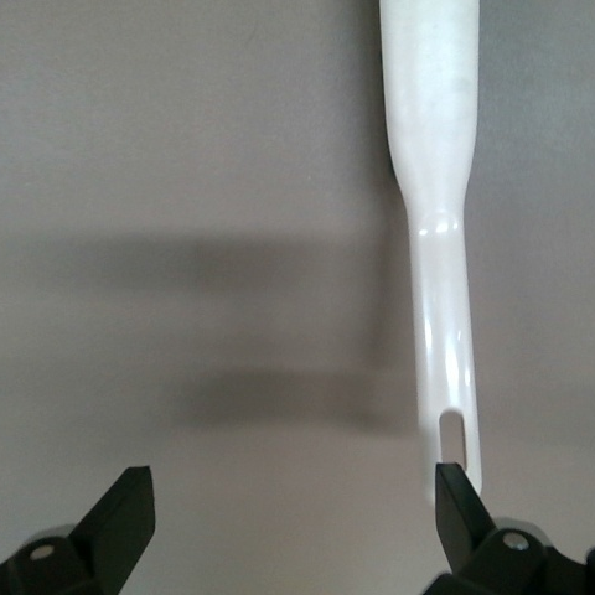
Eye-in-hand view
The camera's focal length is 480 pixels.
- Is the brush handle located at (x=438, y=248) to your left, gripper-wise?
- No
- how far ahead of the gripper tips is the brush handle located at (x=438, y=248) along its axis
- About 1.8 in
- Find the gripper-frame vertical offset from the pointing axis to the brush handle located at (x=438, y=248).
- Up: 3.0 in
